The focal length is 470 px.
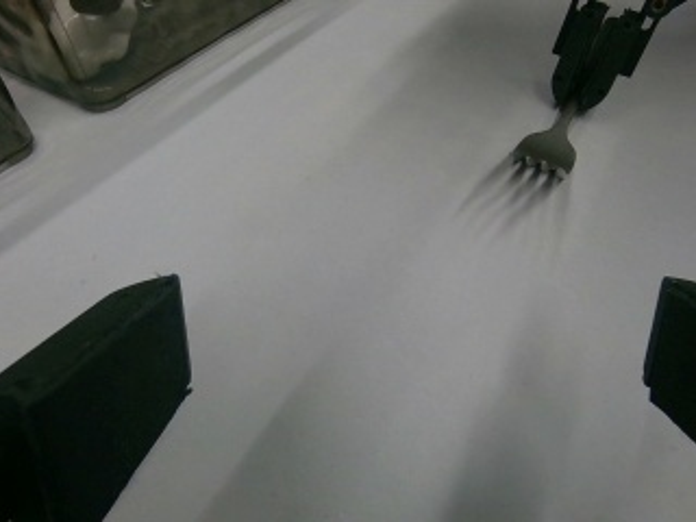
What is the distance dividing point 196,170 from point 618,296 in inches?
6.10

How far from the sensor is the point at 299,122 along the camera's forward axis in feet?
0.654

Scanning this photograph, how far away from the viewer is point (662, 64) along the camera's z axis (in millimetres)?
244

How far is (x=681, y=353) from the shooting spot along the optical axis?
70 millimetres

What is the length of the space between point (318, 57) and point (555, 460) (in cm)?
20.1

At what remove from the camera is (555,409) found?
126mm

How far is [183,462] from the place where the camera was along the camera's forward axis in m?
0.116

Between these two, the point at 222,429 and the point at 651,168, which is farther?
the point at 651,168

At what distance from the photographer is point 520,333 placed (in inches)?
5.54

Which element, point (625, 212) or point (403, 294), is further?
point (625, 212)

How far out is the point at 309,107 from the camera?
0.676ft

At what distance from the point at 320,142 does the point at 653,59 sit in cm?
19.5

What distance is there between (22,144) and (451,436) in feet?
0.586

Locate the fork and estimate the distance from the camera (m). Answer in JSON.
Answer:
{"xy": [547, 153], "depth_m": 0.188}

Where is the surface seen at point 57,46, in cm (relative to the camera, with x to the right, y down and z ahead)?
(-10.7, -7.9, 17.9)

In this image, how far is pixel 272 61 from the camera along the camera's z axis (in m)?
0.227

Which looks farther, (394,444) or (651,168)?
(651,168)

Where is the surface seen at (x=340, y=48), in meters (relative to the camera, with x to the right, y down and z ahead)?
(-0.003, -0.107, 0.238)
